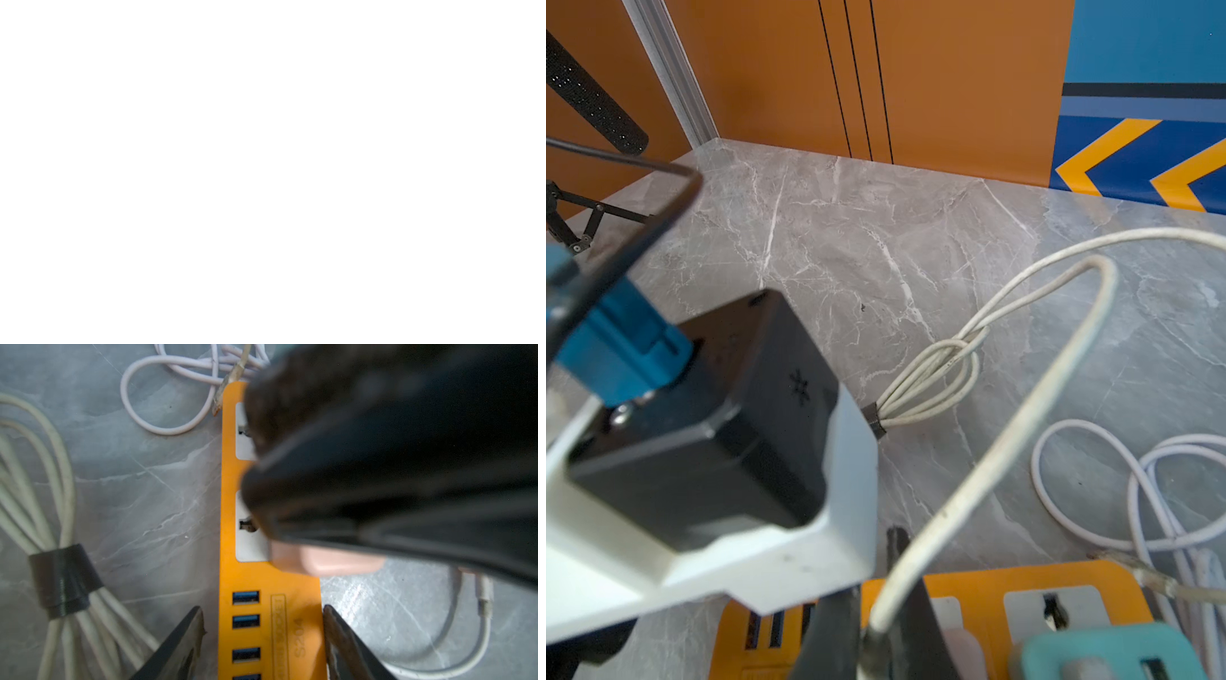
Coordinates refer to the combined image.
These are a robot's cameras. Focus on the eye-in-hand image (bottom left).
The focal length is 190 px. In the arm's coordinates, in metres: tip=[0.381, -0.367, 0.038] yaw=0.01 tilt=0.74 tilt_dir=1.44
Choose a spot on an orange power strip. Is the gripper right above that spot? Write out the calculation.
Orange power strip: pixel (261, 583)
Where the gripper would land: (263, 615)
Gap right in the picture: about -0.002 m
Gap up in the picture: about 0.015 m
Picture right, in the arm's axes = (cos(yaw), sin(yaw)) = (cos(0.01), sin(0.01)) = (1.000, 0.010)
Picture up, in the arm's axes = (-sin(yaw), cos(yaw)) = (-0.010, 1.000)
Move = gap right * picture right + gap up * picture up = -0.002 * (1.000, 0.010) + 0.015 * (-0.010, 1.000) = (-0.002, 0.015) m
New position = tip + move = (0.381, -0.367) + (-0.002, 0.015) = (0.379, -0.352) m
Distance to move = sqrt((-0.002)^2 + 0.015^2) = 0.015 m
Lined up (within 0.02 m)? 0.015 < 0.02, so yes
